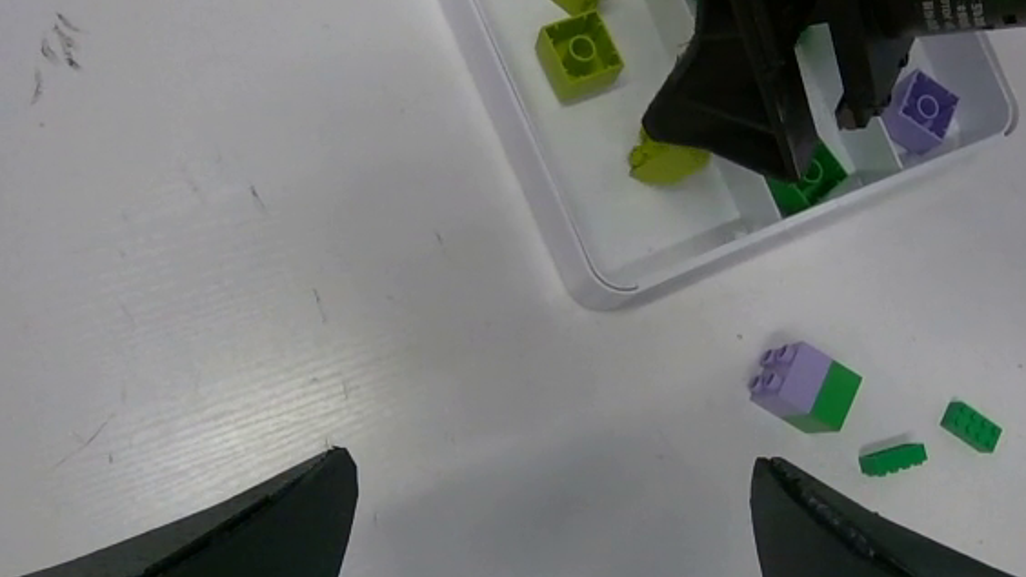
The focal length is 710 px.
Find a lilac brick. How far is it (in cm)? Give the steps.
Position in the image: (786, 388)
Edges: (773, 414), (805, 342)
Apparent size = √((805 - 773)² + (414 - 342)²) = 79 px
Actual size ≈ 4.0 cm
Depth = focal length · actual size / apparent size = 710 · 4.0 / 79 = 35.9 cm
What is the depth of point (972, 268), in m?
0.423
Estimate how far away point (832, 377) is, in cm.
35.9
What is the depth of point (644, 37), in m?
0.381
